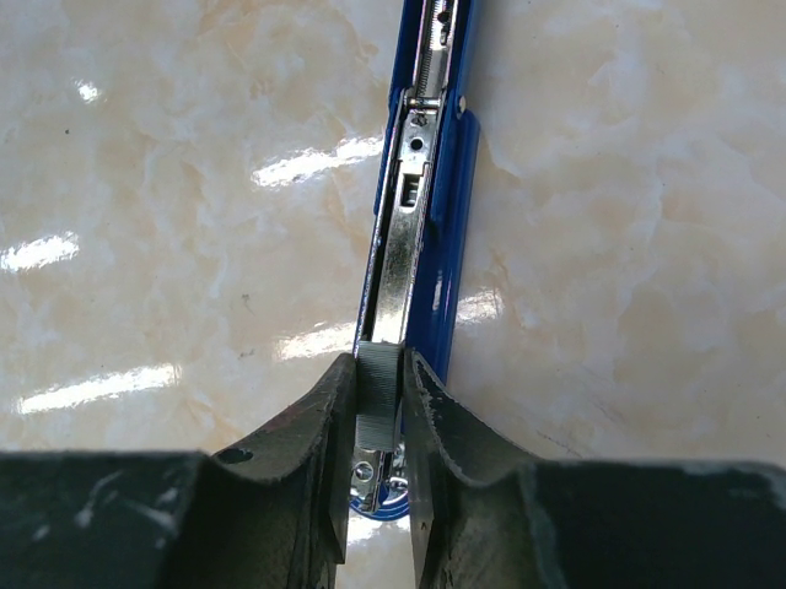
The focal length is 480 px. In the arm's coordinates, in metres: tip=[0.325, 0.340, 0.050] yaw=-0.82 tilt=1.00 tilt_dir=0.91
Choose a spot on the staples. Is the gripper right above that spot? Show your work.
Staples: pixel (377, 411)
Spot straight below the gripper: (380, 363)
Error right in the image: about -0.001 m
Error up in the image: about -0.014 m
Image right, in the arm's axes = (cos(yaw), sin(yaw)) = (cos(-0.82), sin(-0.82)) = (0.682, -0.731)
Image up, in the arm's axes = (-sin(yaw), cos(yaw)) = (0.731, 0.682)
Move = error right * image right + error up * image up = -0.001 * (0.682, -0.731) + (-0.014) * (0.731, 0.682) = (-0.011, -0.009) m
New position = tip + move = (0.325, 0.340) + (-0.011, -0.009) = (0.314, 0.331) m
Length of the move = sqrt((-0.011)^2 + (-0.009)^2) = 0.014 m
Lined up (within 0.02 m)? 0.014 < 0.02, so yes
